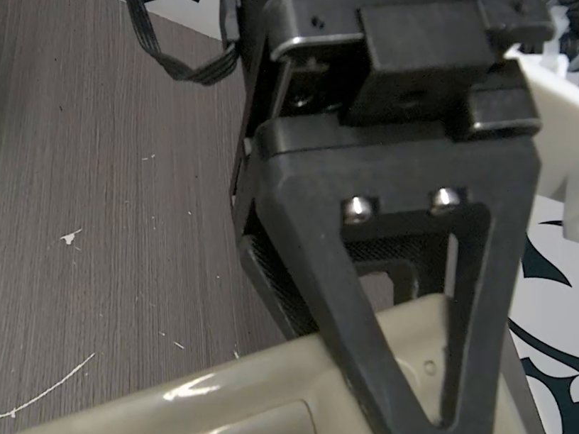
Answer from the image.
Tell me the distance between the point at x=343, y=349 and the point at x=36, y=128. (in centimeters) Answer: The 3D distance between the point at x=343, y=349 and the point at x=36, y=128 comes to 40.5 centimeters.
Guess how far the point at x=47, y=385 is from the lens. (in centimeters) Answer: In camera coordinates, the point at x=47, y=385 has a depth of 32.0 centimeters.
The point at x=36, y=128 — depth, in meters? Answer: From where the picture was taken, the point at x=36, y=128 is about 0.414 meters away.
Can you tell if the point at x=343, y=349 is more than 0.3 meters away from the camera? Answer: no
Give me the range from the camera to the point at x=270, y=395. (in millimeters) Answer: The point at x=270, y=395 has a depth from the camera of 114 millimeters.
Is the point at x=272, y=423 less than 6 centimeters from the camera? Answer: no
